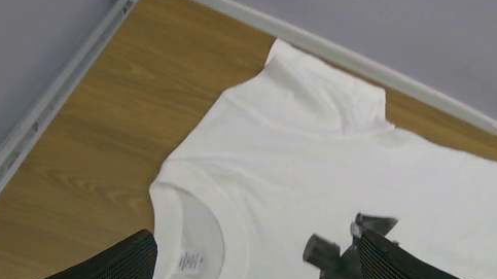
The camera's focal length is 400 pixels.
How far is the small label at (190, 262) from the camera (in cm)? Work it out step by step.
True size ~ 2.6 cm
Endpoints: (190, 249), (190, 275)
Apparent size = 275 - 249 = 26 px
Distance from the camera = focal length * true size / apparent size = 400 * 2.6 / 26 = 40.0 cm
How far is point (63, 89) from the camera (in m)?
0.47
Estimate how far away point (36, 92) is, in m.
0.47
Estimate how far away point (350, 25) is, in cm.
57.6
